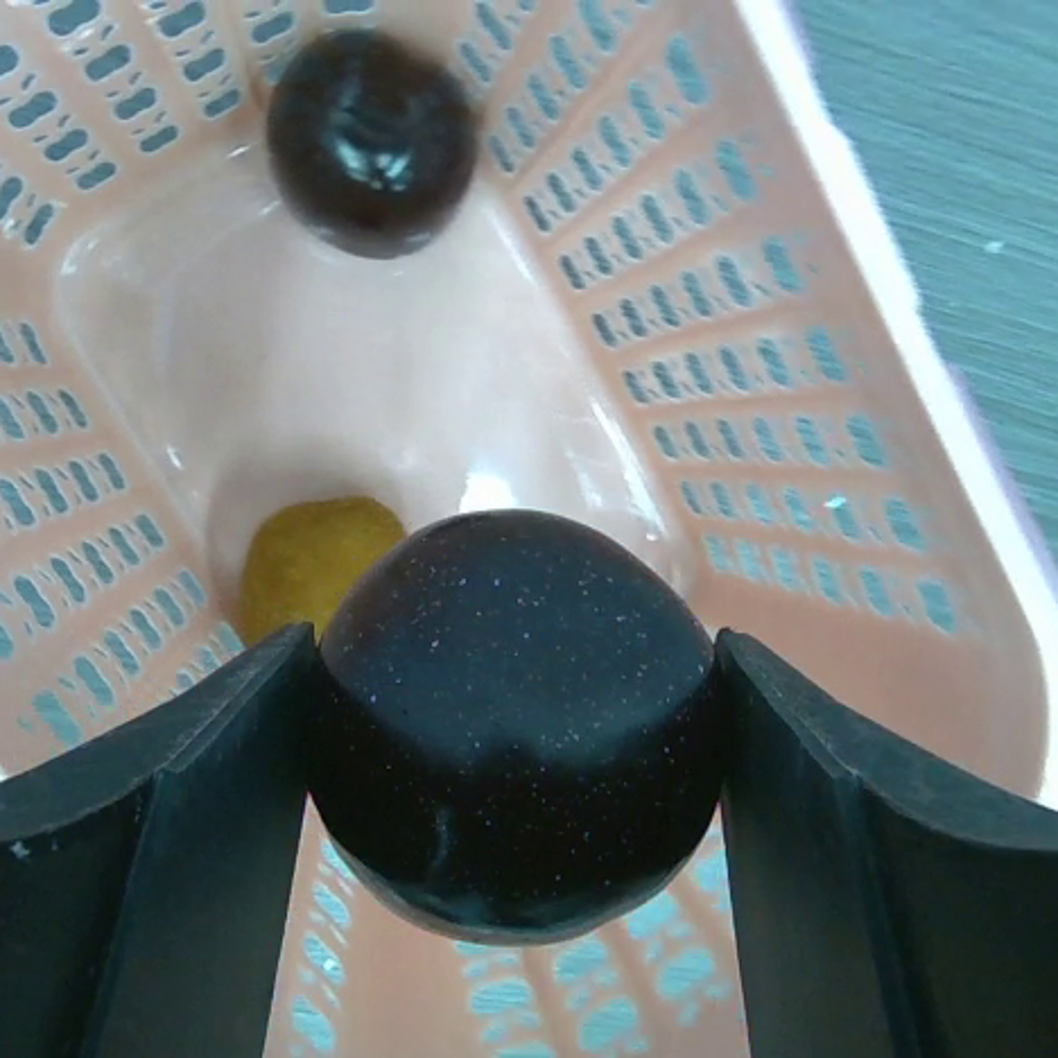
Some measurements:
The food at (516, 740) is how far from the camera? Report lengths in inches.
roughly 4.3 inches
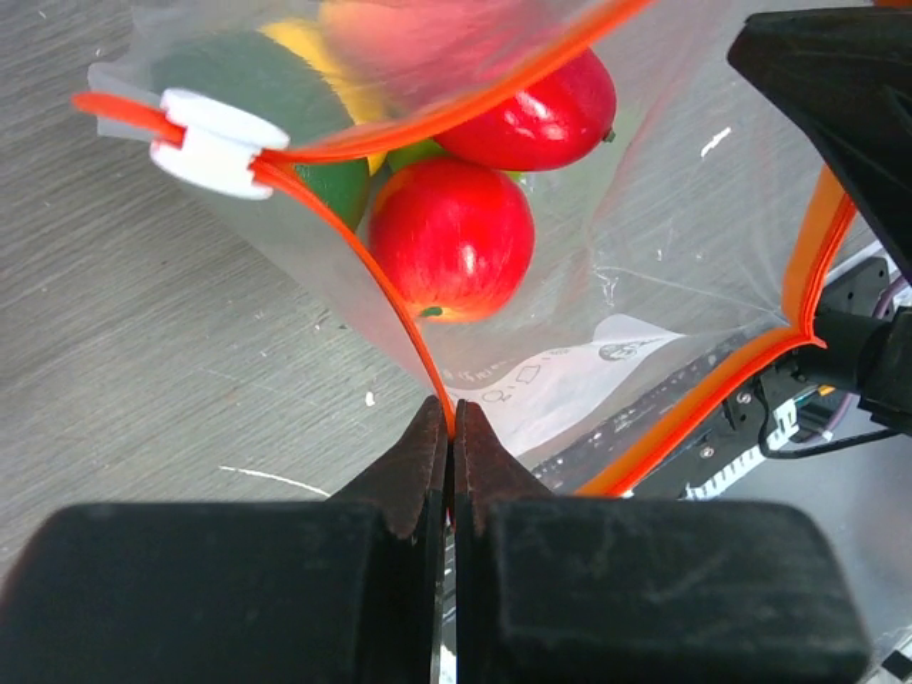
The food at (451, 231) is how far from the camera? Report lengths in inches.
roughly 9.3 inches
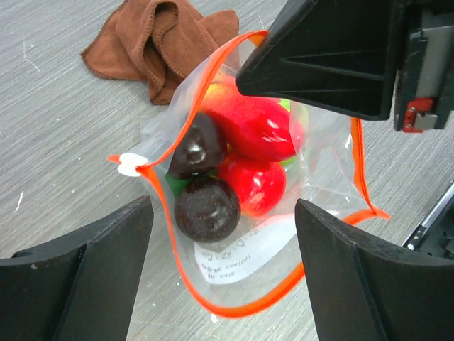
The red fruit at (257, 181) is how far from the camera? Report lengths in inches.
roughly 11.2 inches
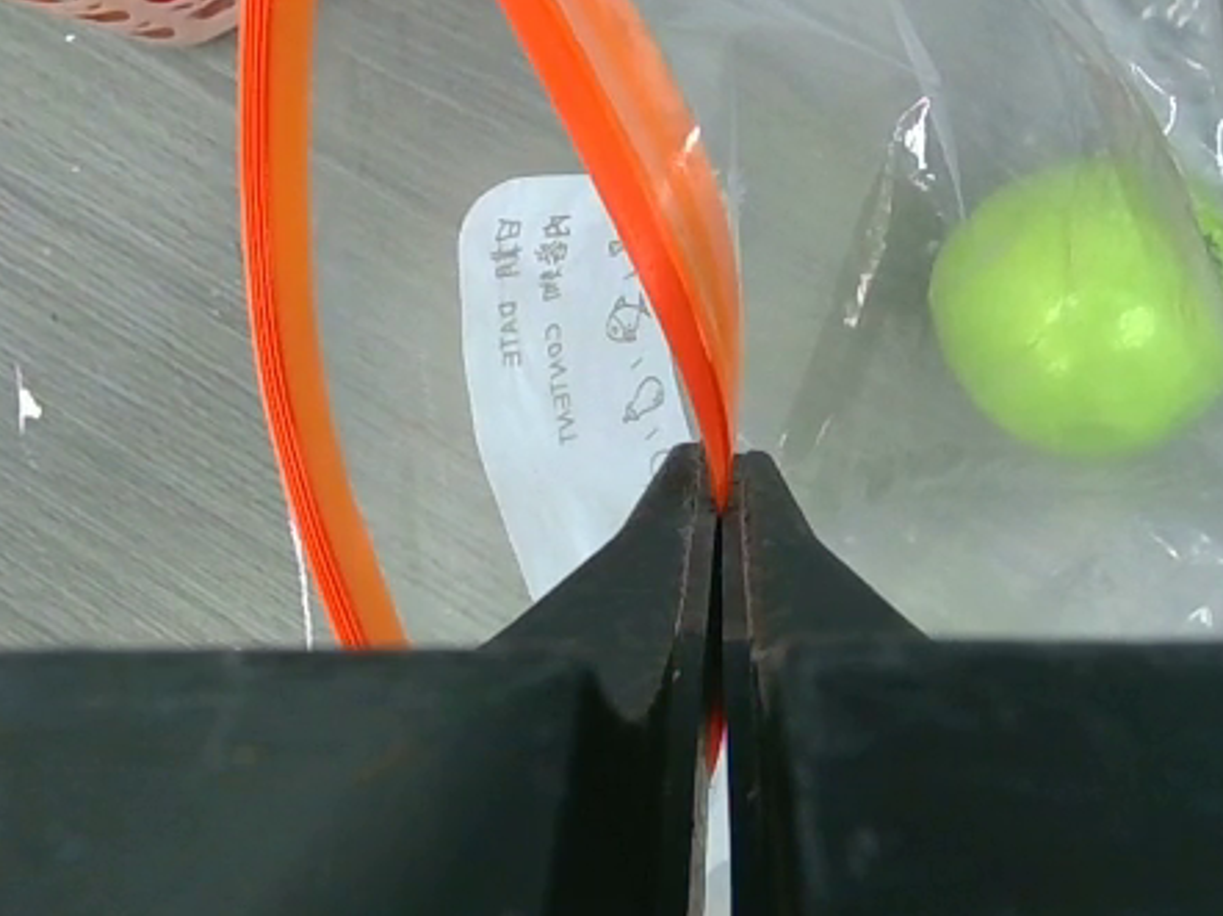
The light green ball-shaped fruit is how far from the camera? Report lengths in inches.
roughly 11.0 inches
